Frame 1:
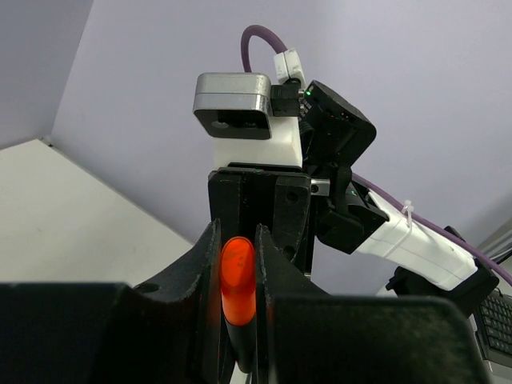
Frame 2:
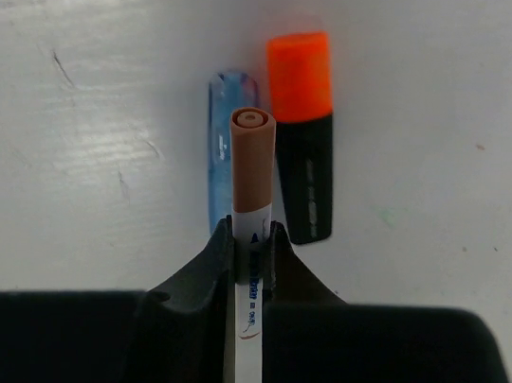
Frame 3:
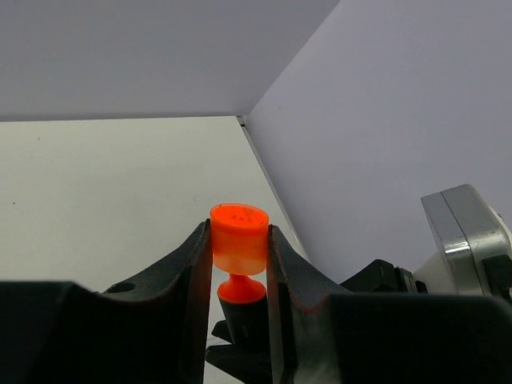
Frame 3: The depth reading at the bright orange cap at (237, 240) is 134 millimetres.
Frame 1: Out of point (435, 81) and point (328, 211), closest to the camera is point (328, 211).
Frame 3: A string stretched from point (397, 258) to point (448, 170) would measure 202 millimetres.
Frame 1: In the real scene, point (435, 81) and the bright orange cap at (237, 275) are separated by 649 millimetres, point to point.
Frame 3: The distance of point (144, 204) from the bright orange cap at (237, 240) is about 494 millimetres.
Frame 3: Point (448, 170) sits 535 millimetres from the camera.
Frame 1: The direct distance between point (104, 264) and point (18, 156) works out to 333 millimetres.
